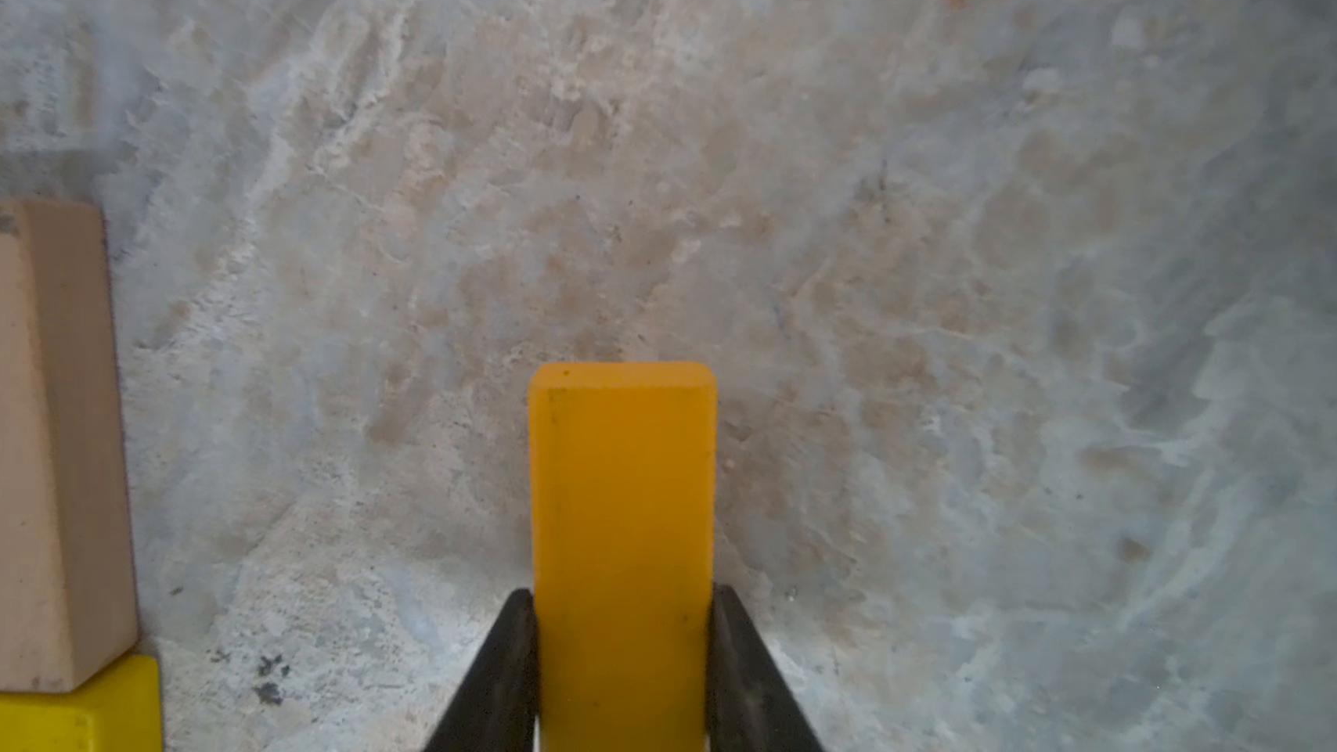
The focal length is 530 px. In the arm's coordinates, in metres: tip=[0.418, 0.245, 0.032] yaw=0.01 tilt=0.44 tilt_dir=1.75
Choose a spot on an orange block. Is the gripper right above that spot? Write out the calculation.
Orange block: pixel (621, 479)
Where the gripper would land: (617, 612)
Error right in the image ≈ 0.002 m
Error up in the image ≈ 0.027 m
Image right, in the arm's axes = (cos(yaw), sin(yaw)) = (cos(0.01), sin(0.01)) = (1.000, 0.010)
Image up, in the arm's axes = (-sin(yaw), cos(yaw)) = (-0.010, 1.000)
Move = error right × image right + error up × image up = 0.002 × (1.000, 0.010) + 0.027 × (-0.010, 1.000) = (0.002, 0.027) m
New position = tip + move = (0.418, 0.245) + (0.002, 0.027) = (0.420, 0.272) m
Distance to move = √(0.002² + 0.027²) = 0.027 m
Lined up (within 0.02 m)? 0.027 ≥ 0.02, so no
